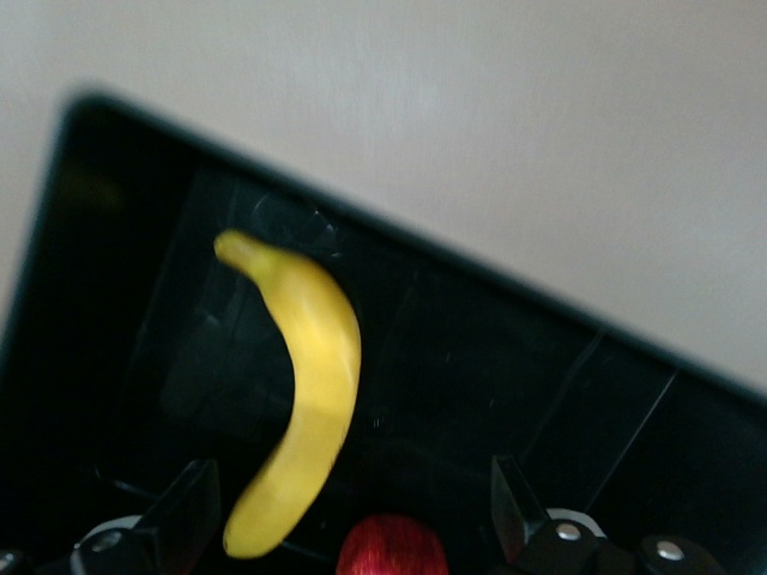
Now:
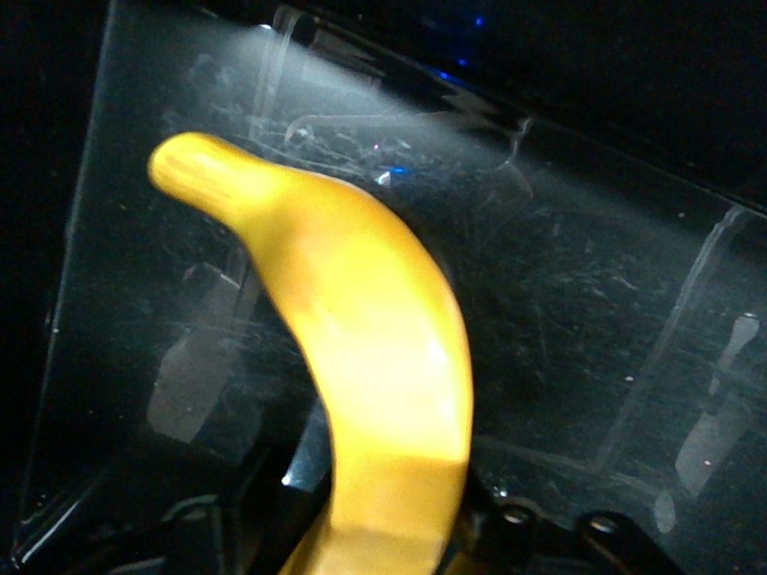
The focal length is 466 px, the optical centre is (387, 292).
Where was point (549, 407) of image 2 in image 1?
[408, 368]
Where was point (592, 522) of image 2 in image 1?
on the gripper
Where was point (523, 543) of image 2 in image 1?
on the gripper
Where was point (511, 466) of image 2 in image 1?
[390, 401]
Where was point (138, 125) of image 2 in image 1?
[204, 221]
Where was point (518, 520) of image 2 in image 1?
on the gripper
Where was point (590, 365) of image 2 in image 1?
[427, 345]
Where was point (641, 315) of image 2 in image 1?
[449, 320]
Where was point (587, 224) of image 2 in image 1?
[420, 275]
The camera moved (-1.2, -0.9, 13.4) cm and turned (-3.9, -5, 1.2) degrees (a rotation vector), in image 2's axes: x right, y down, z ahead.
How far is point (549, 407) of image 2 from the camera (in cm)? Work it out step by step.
Match in image 1: (408, 368)
Lens distortion: small
With the camera's turn undone = (408, 368) rotated by (3.9, 5, -1.2) degrees = (450, 335)
Disparity in x = 450 - 549 = -99 px
Pixels from centre = 450 - 387 = 63 px
Depth = (focal length · move right - pixels from centre · move ahead) / disparity = (466 · (-1.2) - 63 · 13.4) / (-99) = (-559.2 - 844.2) / (-99) = -1403.4 / (-99) = 14.2 cm
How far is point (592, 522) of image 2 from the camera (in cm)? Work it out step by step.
Match in image 1: it moves with the camera, so can't triangulate
Estimated depth ≈ 10.4 cm
